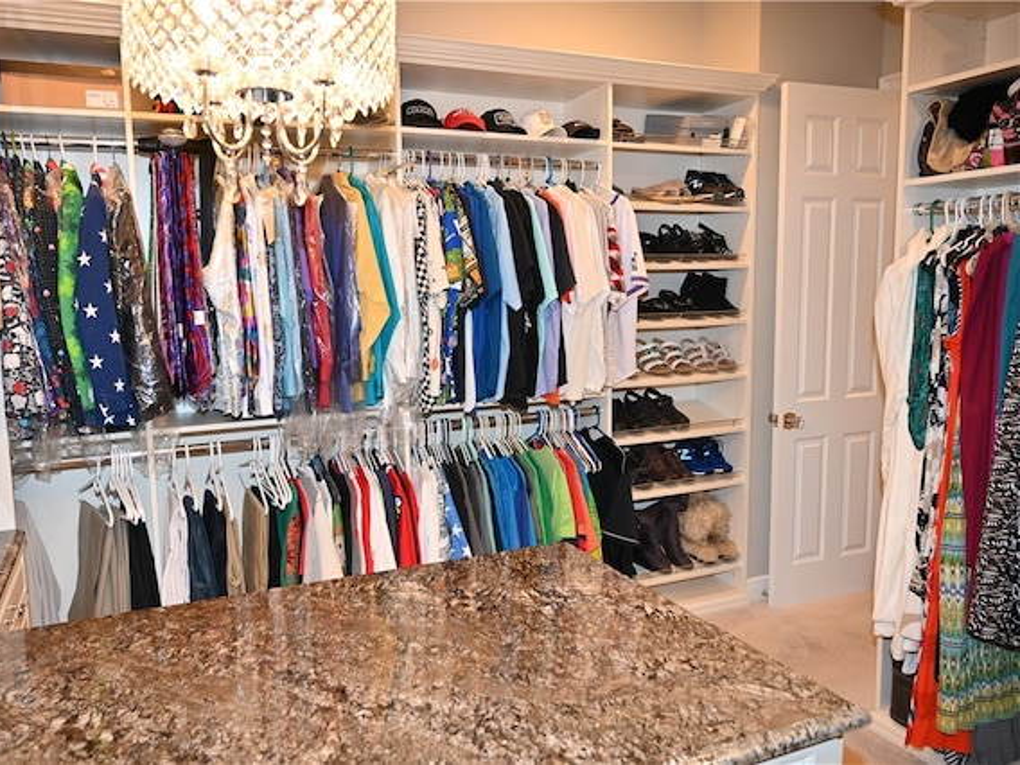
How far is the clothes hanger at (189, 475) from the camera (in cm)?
277.3
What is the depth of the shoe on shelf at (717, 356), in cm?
356.4
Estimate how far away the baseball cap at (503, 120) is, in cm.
301.8
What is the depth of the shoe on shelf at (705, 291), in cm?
352.3
